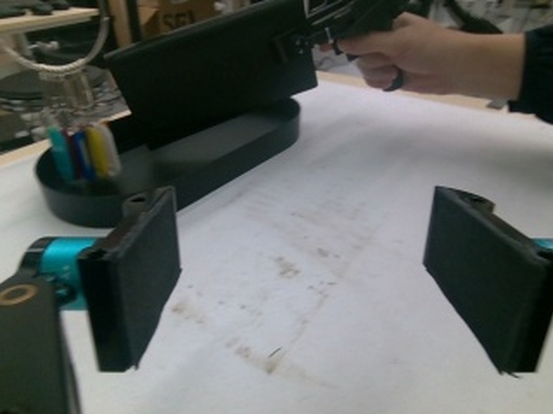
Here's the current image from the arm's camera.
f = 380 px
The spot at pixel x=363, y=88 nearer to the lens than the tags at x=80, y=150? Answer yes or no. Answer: No.
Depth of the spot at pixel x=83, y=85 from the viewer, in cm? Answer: 30.5 cm.
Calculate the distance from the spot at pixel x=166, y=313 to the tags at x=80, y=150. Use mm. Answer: 181 mm.
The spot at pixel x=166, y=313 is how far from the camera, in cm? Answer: 22.2 cm.
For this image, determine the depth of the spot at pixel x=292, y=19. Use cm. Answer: 35.0 cm.
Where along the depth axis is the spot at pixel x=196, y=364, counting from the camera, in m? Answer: 0.193 m.
